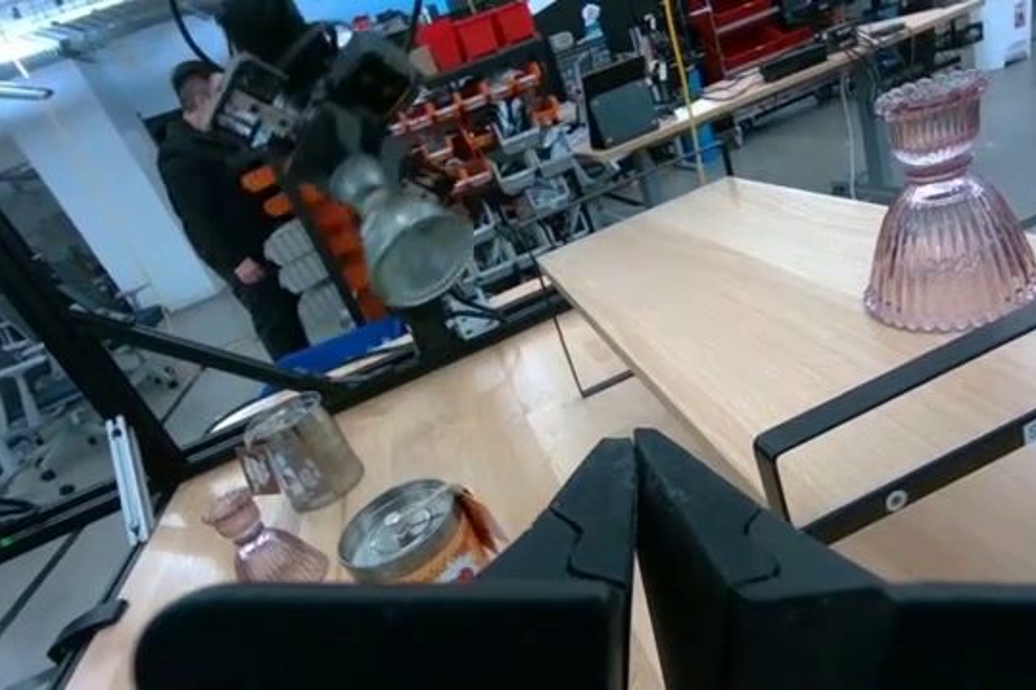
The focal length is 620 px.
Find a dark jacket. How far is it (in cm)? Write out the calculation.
Location: (227, 223)
Edge pixels: (177, 212), (241, 186)
Size in the image = √((241 - 177)² + (212 - 186)²) = 69 px
Real size ≈ 28.6 cm
Depth = focal length × real size / size in the image = 620 × 28.6 / 69 = 257.0 cm
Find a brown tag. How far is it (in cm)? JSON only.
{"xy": [252, 457], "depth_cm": 57.0}
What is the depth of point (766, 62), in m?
2.530
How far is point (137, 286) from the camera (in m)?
5.048
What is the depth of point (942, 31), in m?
2.721
